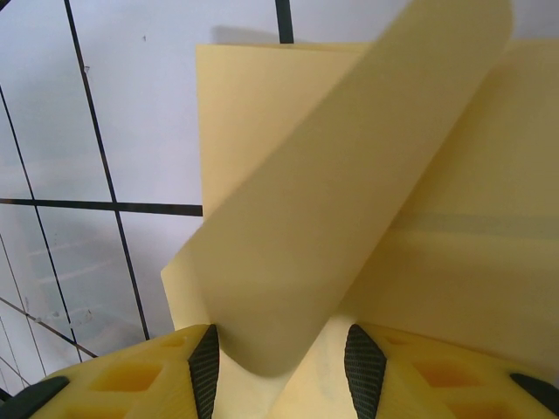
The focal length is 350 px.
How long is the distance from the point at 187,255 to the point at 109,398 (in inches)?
2.37

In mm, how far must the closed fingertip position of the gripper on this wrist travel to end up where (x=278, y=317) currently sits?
7

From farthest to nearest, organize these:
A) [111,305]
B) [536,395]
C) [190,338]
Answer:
[111,305] > [190,338] > [536,395]

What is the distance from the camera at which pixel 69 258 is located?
0.199 metres

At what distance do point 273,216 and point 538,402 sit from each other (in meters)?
0.062

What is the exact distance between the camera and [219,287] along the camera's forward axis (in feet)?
0.342

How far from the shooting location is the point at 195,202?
11.7 cm

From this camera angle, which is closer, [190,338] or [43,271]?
[190,338]

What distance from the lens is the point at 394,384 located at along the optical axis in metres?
0.064

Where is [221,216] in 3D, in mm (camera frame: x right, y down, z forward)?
(-17, 1, 102)

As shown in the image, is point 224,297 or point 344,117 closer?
point 344,117

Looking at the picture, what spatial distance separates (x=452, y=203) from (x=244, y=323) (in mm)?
65

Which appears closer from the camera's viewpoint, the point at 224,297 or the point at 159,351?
the point at 159,351

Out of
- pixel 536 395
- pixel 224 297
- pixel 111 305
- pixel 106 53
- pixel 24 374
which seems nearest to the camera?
pixel 536 395

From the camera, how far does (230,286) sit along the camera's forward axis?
0.333ft

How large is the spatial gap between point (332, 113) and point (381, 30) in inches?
0.73

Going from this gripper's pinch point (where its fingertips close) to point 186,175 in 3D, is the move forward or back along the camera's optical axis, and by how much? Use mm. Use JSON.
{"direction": "forward", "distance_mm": 22}

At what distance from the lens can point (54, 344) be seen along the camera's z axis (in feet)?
0.874

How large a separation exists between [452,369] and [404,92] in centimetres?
5.6

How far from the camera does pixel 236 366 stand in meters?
0.109

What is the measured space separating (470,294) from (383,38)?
5.5 centimetres

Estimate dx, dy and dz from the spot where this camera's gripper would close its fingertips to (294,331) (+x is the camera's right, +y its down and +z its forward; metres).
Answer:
(0.002, -0.002, 0.003)

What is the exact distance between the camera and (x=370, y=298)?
8.5 centimetres

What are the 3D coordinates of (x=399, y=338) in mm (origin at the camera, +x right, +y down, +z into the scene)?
(27, 28, 78)

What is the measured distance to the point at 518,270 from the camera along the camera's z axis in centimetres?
6.5

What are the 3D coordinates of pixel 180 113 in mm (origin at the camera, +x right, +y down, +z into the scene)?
(-31, -32, 110)

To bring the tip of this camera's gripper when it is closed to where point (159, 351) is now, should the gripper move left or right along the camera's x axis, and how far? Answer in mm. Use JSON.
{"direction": "left", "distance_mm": 28}
